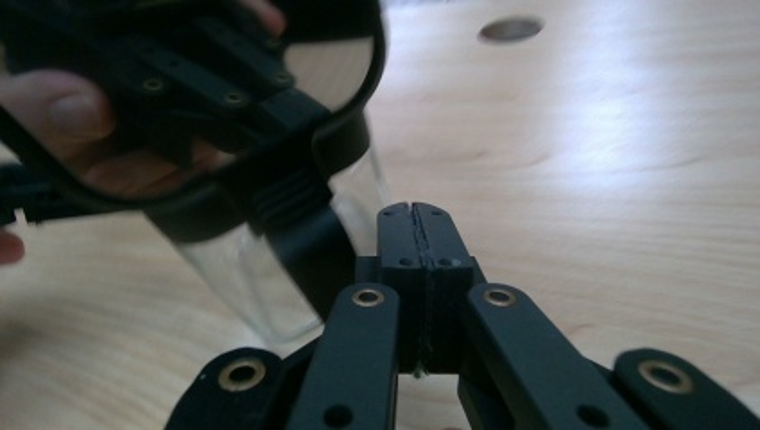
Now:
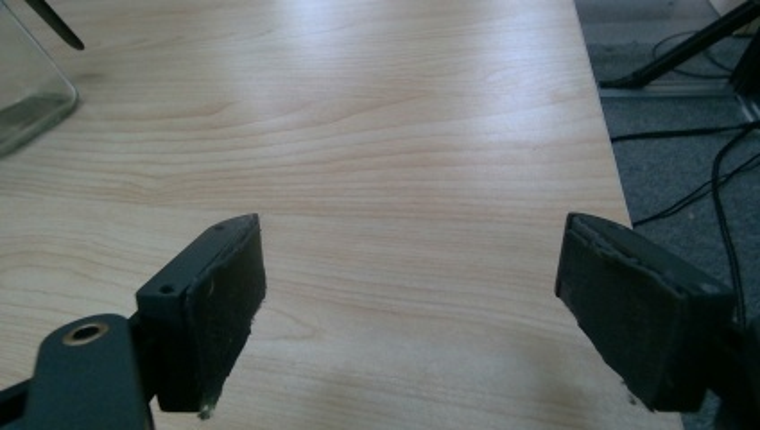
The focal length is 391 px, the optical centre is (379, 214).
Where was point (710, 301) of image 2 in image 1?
on the gripper
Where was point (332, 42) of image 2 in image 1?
[688, 195]
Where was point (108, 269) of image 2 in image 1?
out of view
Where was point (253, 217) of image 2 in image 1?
on the gripper
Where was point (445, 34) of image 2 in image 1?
out of view
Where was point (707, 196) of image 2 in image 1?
out of view
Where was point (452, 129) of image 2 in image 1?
out of view
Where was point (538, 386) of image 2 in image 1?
out of view
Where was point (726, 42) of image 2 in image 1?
out of view
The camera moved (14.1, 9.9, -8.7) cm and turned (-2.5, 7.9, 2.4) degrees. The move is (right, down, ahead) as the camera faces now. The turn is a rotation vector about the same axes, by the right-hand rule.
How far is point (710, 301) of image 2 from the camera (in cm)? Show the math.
Same point in image 1: it moves with the camera, so can't triangulate
Estimated depth ≈ 6.0 cm
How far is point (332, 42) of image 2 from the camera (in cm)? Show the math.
Same point in image 1: (688, 195)
Lens distortion: small
With the camera's turn undone = (688, 195) rotated by (2.5, -7.9, -2.4) degrees = (608, 170)
Disparity in x = 608 - 332 = 276 px
Pixels from centre = 608 - 379 = 229 px
Depth = (focal length · move right - pixels from centre · move ahead) / disparity = (391 · 14.1 - 229 · (-8.7)) / 276 = (5513.1 - (-1992.3)) / 276 = 7505.4 / 276 = 27.2 cm
